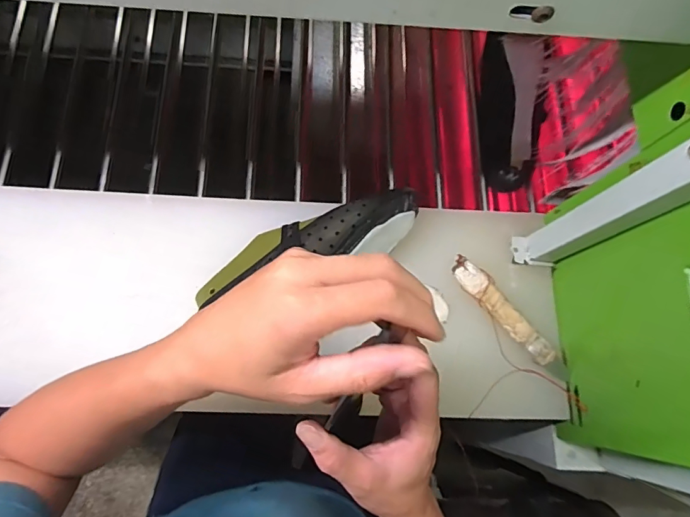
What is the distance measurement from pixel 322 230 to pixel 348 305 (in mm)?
229

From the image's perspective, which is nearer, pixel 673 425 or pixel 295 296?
pixel 295 296

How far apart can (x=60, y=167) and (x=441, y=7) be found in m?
0.516

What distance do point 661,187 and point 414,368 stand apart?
0.263 m

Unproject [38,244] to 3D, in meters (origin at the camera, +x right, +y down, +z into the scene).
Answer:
(-0.337, -0.015, 0.462)

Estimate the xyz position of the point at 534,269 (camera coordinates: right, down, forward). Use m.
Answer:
(0.218, 0.012, 0.532)

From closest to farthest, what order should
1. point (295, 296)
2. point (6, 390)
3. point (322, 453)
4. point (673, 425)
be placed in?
point (295, 296) → point (322, 453) → point (673, 425) → point (6, 390)

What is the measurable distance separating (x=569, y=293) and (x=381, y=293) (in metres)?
0.377

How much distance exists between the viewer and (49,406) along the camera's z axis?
13.28 inches

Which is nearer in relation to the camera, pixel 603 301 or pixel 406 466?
pixel 406 466

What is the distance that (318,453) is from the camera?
31.1 cm

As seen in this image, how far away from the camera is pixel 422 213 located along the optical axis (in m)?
0.516

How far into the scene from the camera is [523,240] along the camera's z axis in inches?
21.36

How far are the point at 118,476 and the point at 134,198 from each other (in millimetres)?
866

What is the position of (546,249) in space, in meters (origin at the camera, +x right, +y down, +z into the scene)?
(0.222, -0.011, 0.509)

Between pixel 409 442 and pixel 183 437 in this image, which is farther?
pixel 183 437

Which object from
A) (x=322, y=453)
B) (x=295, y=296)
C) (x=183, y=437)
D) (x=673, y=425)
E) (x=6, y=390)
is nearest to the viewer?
(x=295, y=296)

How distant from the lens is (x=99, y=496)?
1.019 m

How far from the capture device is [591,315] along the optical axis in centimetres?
48.8

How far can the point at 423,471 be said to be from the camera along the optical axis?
344 millimetres

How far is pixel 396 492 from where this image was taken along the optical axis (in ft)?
1.105

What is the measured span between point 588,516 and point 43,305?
827mm

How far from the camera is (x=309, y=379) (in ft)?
0.791
